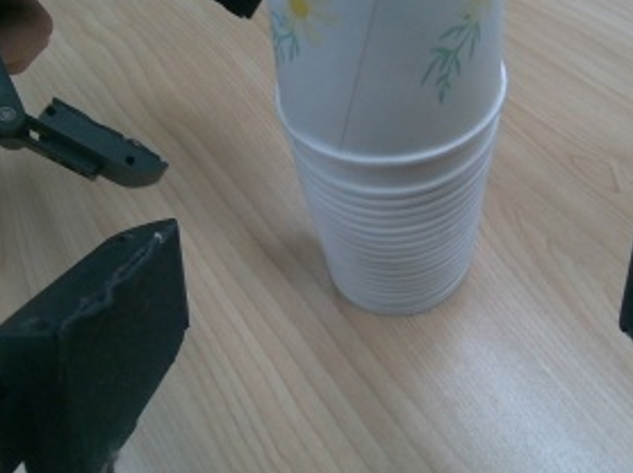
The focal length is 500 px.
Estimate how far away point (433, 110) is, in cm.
13.1
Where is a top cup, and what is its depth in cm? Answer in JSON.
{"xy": [385, 3], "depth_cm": 10.8}
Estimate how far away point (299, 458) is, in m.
0.20
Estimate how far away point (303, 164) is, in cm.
16.5
